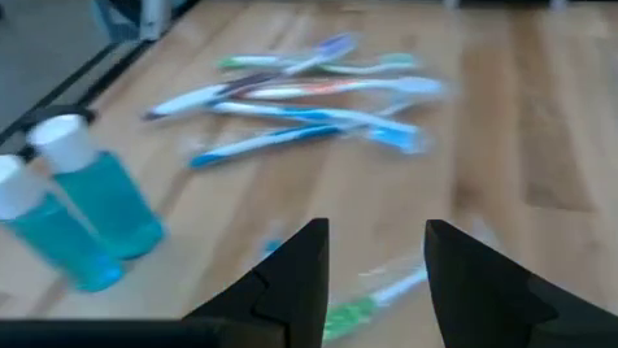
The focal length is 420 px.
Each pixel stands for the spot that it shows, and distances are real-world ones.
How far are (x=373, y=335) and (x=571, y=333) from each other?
0.168m

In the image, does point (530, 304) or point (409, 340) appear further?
point (409, 340)

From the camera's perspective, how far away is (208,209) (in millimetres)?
281

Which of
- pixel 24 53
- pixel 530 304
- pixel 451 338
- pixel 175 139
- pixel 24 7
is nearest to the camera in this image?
pixel 530 304

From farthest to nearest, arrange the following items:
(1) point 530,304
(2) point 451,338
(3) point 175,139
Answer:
(3) point 175,139
(2) point 451,338
(1) point 530,304

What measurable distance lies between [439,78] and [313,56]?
0.110 metres

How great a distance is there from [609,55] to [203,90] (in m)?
0.348

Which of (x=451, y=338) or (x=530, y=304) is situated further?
(x=451, y=338)

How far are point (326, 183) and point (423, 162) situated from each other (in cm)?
6.8

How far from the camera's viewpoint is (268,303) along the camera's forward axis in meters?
0.064

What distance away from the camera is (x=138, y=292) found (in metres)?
0.245

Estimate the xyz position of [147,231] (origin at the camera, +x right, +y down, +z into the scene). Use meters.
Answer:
(-0.096, 0.034, 0.258)

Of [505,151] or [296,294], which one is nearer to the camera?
[296,294]

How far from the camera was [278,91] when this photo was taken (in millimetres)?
347

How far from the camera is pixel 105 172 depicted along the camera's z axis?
8.82 inches

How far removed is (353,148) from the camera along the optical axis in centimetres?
30.3

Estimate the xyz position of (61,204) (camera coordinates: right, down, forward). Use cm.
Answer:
(-12.2, 1.5, 21.6)

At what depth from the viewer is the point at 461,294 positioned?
0.079 m

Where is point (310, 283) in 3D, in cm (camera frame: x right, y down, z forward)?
(0.0, 2.0, 7.6)

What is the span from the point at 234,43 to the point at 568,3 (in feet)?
1.146

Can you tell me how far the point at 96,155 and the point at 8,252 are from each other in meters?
0.119

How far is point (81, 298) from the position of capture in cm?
24.8

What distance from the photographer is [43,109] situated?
383 mm
